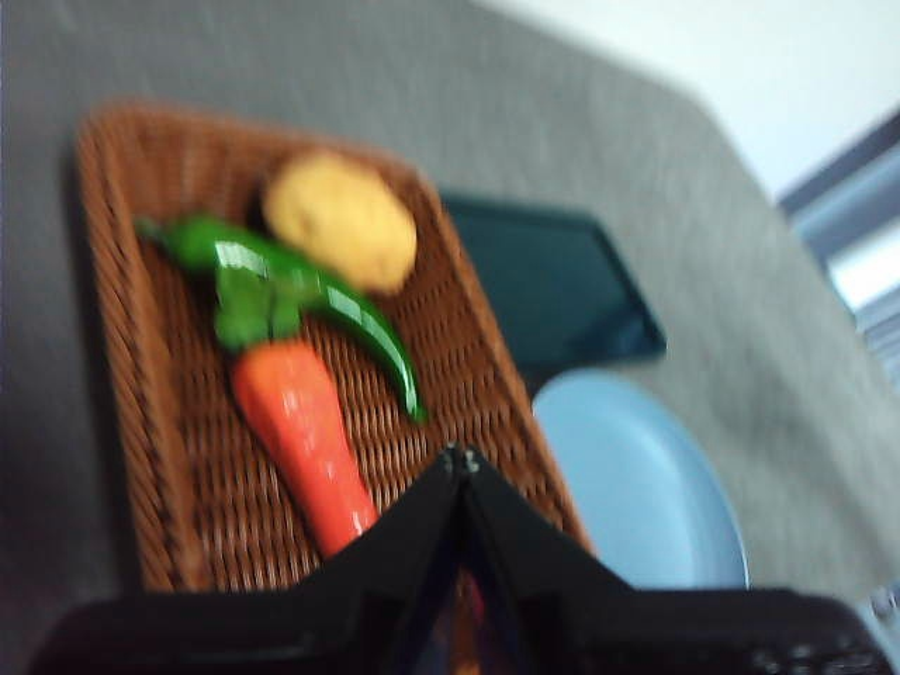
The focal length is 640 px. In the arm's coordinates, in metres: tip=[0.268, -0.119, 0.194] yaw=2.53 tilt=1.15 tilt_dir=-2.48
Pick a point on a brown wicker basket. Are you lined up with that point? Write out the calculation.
Brown wicker basket: at (220, 526)
Where the gripper would land if it went straight down: (201, 665)
Gap right in the picture ≈ -0.008 m (measured parallel to the ground, though from here the point appears right of the landing spot)
Gap up in the picture ≈ 0.052 m
Picture right, in the arm's axes = (cos(yaw), sin(yaw)) = (cos(2.53), sin(2.53)) = (-0.819, 0.574)
Picture up, in the arm's axes = (-sin(yaw), cos(yaw)) = (-0.574, -0.819)
Move = gap right × picture right + gap up × picture up = -0.008 × (-0.819, 0.574) + 0.052 × (-0.574, -0.819) = (-0.023, -0.047) m
New position = tip + move = (0.268, -0.119) + (-0.023, -0.047) = (0.245, -0.166) m
Distance to move = √((-0.023)² + (-0.047)²) = 0.052 m
Lined up (within 0.02 m)? 0.052 ≥ 0.02, so no
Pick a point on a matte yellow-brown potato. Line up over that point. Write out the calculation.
Matte yellow-brown potato: at (329, 207)
Where the gripper would land if it went straight down: (201, 665)
Gap right in the picture ≈ -0.005 m (measured parallel to the ground, though from here the point appears right of the landing spot)
Gap up in the picture ≈ 0.206 m
Picture right, in the arm's axes = (cos(yaw), sin(yaw)) = (cos(2.53), sin(2.53)) = (-0.819, 0.574)
Picture up, in the arm's axes = (-sin(yaw), cos(yaw)) = (-0.574, -0.819)
Move = gap right × picture right + gap up × picture up = -0.005 × (-0.819, 0.574) + 0.206 × (-0.574, -0.819) = (-0.114, -0.172) m
New position = tip + move = (0.268, -0.119) + (-0.114, -0.172) = (0.154, -0.291) m
Distance to move = √((-0.114)² + (-0.172)²) = 0.206 m
Lined up before moving (within 0.02 m)? 0.206 ≥ 0.02, so no
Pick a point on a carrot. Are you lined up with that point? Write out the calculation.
Carrot: at (283, 386)
Where the gripper would land if it went straight down: (201, 665)
Gap right in the picture ≈ -0.004 m
Gap up in the picture ≈ 0.103 m
Picture right, in the arm's axes = (cos(yaw), sin(yaw)) = (cos(2.53), sin(2.53)) = (-0.819, 0.574)
Picture up, in the arm's axes = (-sin(yaw), cos(yaw)) = (-0.574, -0.819)
Move = gap right × picture right + gap up × picture up = -0.004 × (-0.819, 0.574) + 0.103 × (-0.574, -0.819) = (-0.056, -0.087) m
New position = tip + move = (0.268, -0.119) + (-0.056, -0.087) = (0.212, -0.206) m
Distance to move = √((-0.056)² + (-0.087)²) = 0.103 m
Lined up (within 0.02 m)? 0.103 ≥ 0.02, so no
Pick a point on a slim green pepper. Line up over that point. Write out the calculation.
Slim green pepper: at (267, 281)
Where the gripper would land if it went straight down: (201, 665)
Gap right in the picture ≈ -0.020 m (measured parallel to the ground, though from here the point appears right of the landing spot)
Gap up in the picture ≈ 0.170 m
Picture right, in the arm's axes = (cos(yaw), sin(yaw)) = (cos(2.53), sin(2.53)) = (-0.819, 0.574)
Picture up, in the arm's axes = (-sin(yaw), cos(yaw)) = (-0.574, -0.819)
Move = gap right × picture right + gap up × picture up = -0.020 × (-0.819, 0.574) + 0.170 × (-0.574, -0.819) = (-0.081, -0.151) m
New position = tip + move = (0.268, -0.119) + (-0.081, -0.151) = (0.187, -0.270) m
Distance to move = √((-0.081)² + (-0.151)²) = 0.171 m
Lined up before moving (within 0.02 m)? 0.171 ≥ 0.02, so no
